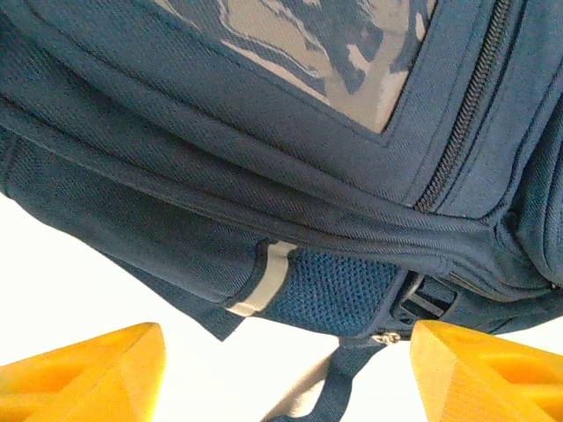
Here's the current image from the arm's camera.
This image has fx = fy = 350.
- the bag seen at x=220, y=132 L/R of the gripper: left
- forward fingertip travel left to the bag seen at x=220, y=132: 0.037 m
